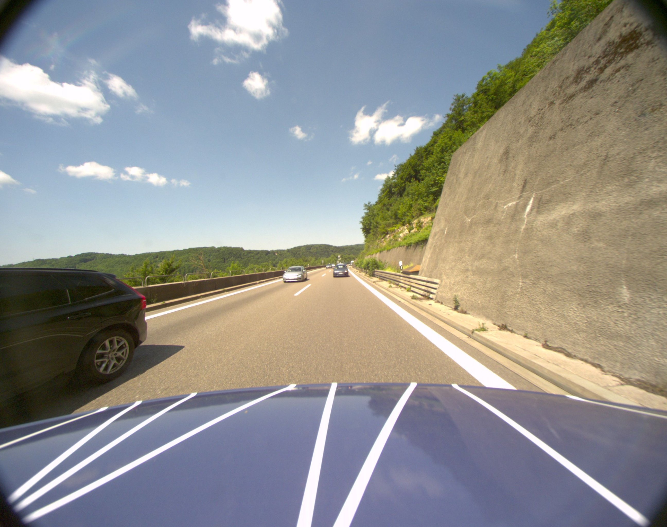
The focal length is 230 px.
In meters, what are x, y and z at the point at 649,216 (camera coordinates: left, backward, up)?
(-3.72, -2.77, 0.59)

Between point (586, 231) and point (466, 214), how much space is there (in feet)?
13.4

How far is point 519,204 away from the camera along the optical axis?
501 cm

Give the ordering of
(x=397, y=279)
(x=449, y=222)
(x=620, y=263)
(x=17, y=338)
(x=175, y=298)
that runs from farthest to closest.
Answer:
(x=397, y=279) > (x=175, y=298) > (x=449, y=222) > (x=620, y=263) > (x=17, y=338)

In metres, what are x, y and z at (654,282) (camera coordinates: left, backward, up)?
(-3.51, -2.57, -0.18)

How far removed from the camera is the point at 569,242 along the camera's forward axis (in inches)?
144

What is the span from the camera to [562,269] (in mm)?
3658

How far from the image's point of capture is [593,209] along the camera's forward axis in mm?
3417

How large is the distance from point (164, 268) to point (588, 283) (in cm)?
2026

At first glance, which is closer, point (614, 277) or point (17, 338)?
point (17, 338)

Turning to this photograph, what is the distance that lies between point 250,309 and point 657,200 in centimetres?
1005

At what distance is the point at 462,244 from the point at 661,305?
473 centimetres

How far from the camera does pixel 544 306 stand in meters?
3.77

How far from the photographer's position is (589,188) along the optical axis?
11.8ft

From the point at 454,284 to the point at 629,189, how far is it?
13.5 ft

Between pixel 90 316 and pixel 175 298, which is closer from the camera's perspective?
pixel 90 316

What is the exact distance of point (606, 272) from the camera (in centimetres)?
307

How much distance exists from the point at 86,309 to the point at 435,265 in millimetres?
8945

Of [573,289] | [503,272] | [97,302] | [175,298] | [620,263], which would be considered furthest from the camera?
[175,298]

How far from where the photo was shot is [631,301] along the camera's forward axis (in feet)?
8.98

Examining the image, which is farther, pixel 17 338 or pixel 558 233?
pixel 558 233

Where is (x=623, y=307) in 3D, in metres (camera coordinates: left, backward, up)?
(-3.46, -2.80, -0.49)

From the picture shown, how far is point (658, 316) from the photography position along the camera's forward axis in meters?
2.49
